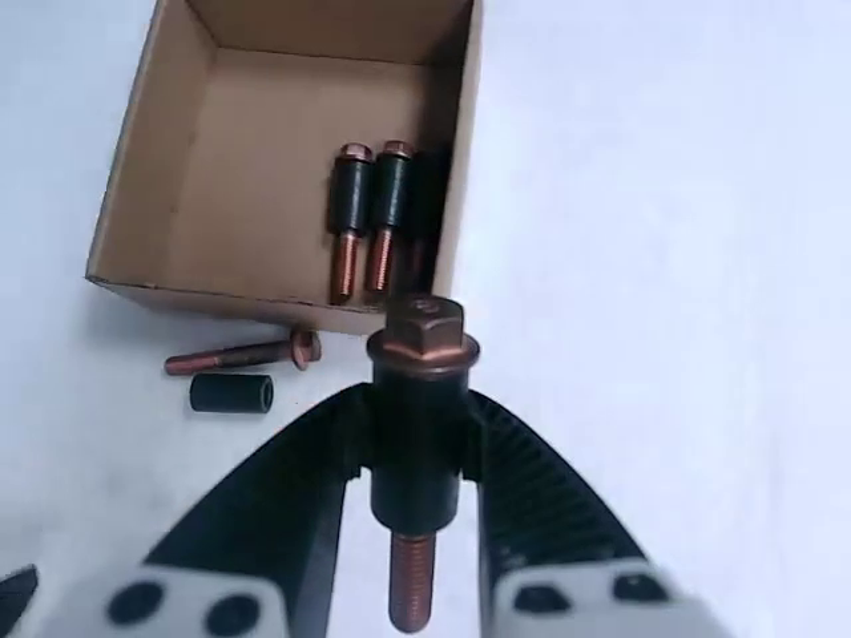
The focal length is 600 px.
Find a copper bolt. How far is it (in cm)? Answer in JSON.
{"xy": [412, 552], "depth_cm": 14.3}
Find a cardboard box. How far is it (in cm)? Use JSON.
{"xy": [253, 89], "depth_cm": 33.3}
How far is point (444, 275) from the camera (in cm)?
27.0
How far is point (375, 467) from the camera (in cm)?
13.5
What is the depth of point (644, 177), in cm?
30.2
